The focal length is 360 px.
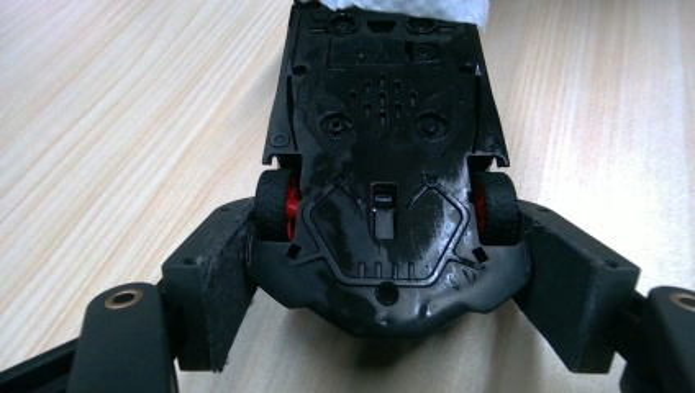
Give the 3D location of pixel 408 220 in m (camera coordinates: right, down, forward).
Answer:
(0.014, 0.005, 0.079)

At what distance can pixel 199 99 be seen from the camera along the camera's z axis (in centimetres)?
17.9

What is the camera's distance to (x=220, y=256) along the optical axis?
68 millimetres

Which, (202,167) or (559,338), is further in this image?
(202,167)

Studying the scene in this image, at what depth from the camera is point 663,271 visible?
0.100 metres

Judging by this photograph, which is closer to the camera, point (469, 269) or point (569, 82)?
point (469, 269)

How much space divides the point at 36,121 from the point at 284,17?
0.150 m

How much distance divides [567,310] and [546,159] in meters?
0.073

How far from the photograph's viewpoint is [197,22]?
0.716ft

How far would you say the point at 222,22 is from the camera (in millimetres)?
213

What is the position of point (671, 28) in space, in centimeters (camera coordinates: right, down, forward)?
(13.2, -6.8, 14.4)

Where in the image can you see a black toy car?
(386,164)

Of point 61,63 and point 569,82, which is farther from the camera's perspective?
point 61,63

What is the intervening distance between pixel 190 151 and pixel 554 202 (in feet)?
0.485

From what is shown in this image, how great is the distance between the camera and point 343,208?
0.266 feet

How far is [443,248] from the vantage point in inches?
2.99

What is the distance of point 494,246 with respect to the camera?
0.081 m
